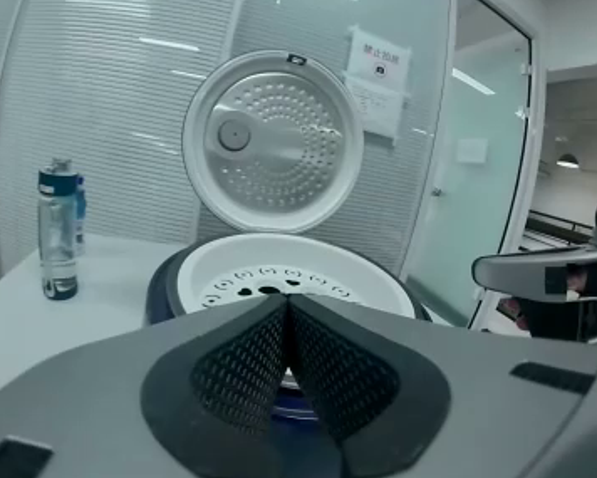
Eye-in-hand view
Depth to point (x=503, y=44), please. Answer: 44.5 in.
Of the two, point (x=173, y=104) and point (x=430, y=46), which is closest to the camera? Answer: Point (x=173, y=104).
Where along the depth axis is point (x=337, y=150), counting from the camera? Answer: 14.8 in.
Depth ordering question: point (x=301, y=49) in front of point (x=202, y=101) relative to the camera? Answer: No.
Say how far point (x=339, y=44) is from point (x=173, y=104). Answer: 30.0 in.
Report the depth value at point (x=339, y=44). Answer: 34.6 in.
